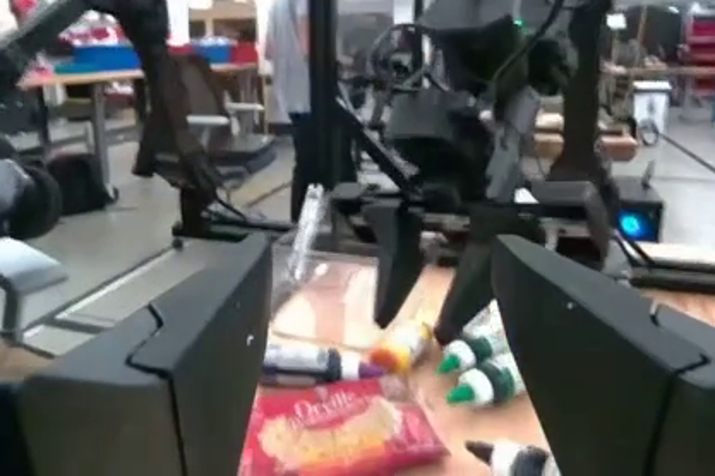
To crop this photo so the green cap at [463, 396] stays in but the red snack packet at [345, 427] is cut off, which side should I trim from, right or left? left
If I crop a thin strip at a time from the right side, which of the green cap at [463, 396] or the red snack packet at [345, 427] stays in the picture longer? the red snack packet
If the image is read out row by row starting from the top, is the small bottle at [398, 353] reached before the red snack packet at [345, 427]? yes
